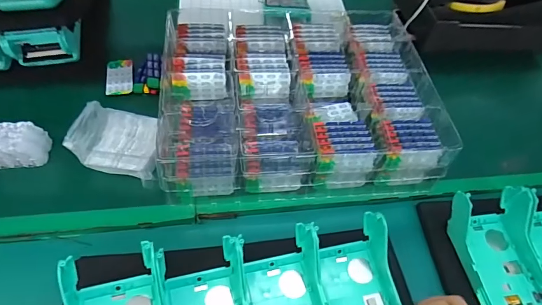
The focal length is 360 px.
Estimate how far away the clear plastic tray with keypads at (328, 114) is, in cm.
49.3
